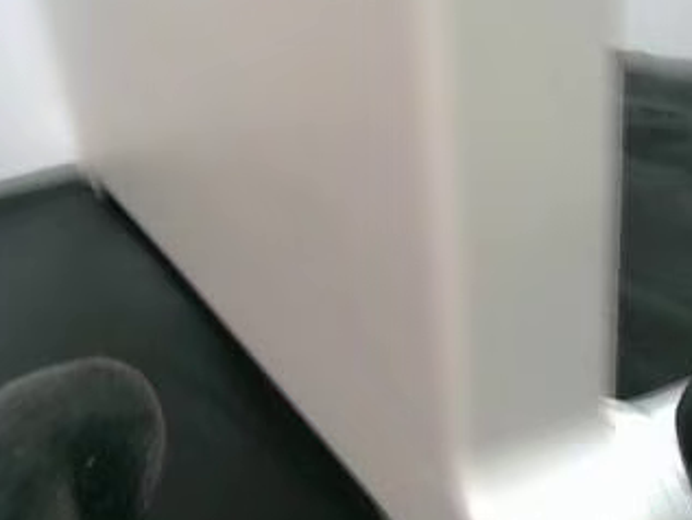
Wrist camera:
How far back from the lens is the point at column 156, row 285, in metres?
Around 0.436 metres.
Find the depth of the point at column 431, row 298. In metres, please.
Somewhere near 0.156 metres.
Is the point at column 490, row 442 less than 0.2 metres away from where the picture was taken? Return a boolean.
True
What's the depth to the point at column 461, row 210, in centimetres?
Somewhere near 14.5 centimetres.
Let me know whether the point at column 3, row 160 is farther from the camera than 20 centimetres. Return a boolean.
True
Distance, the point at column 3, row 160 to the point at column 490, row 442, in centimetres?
Around 50.7 centimetres, point to point.
